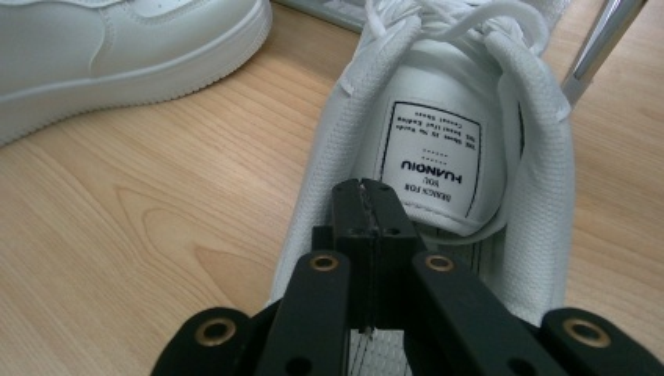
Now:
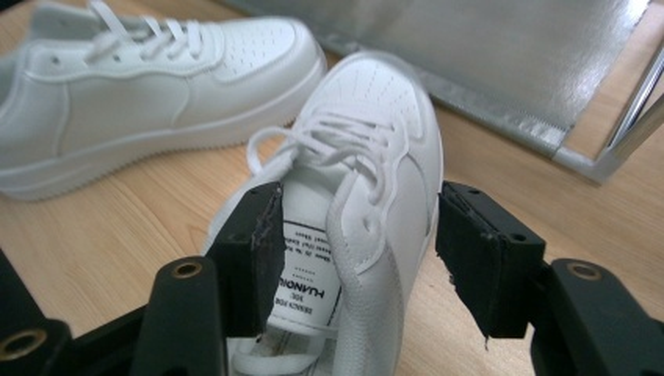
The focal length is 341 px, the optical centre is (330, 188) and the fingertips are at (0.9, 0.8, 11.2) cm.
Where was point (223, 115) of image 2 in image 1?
[152, 60]
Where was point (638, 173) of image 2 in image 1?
[602, 103]
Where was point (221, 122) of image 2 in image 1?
[153, 69]
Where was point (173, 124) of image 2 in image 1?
[91, 71]
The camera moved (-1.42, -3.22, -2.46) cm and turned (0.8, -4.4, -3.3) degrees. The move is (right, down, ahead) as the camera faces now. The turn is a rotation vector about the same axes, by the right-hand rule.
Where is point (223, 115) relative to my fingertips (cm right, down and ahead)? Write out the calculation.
Match in image 1: (152, 60)
Lens distortion: small
Corrected for the turn = (152, 60) rotated by (-0.8, 4.4, 3.3) degrees = (192, 61)
Disparity in y = 61 - 115 = -54 px
Pixels from centre = 61 - 188 = -127 px
Depth = (focal length * move down - pixels from centre * move ahead) / disparity = (341 * (-3.22) - (-127) * (-2.46)) / (-54) = (-1098.02 - 312.42) / (-54) = -1410.44 / (-54) = 26.1 cm
Right of the camera ≈ -8.3 cm
Down from the camera ≈ -5.7 cm
Offset = (right, down, depth) - fingertips = (-8.3, -5.7, 26.1) - (0.9, 0.8, 11.2) = (-9.2, -6.5, 14.9) cm
Between the fingers? no
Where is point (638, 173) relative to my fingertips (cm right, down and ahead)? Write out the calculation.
Match in image 1: (602, 103)
Lens distortion: small
Corrected for the turn = (602, 103) rotated by (-0.8, 4.4, 3.3) degrees = (651, 120)
Disparity in y = 120 - 173 = -53 px
Pixels from centre = 120 - 188 = -68 px
Depth = (focal length * move down - pixels from centre * move ahead) / disparity = (341 * (-3.22) - (-68) * (-2.46)) / (-53) = (-1098.02 - 167.28) / (-53) = -1265.3 / (-53) = 23.9 cm
Right of the camera ≈ 21.8 cm
Down from the camera ≈ -1.1 cm
Offset = (right, down, depth) - fingertips = (21.8, -1.1, 23.9) - (0.9, 0.8, 11.2) = (20.9, -1.9, 12.7) cm
Between the fingers? no
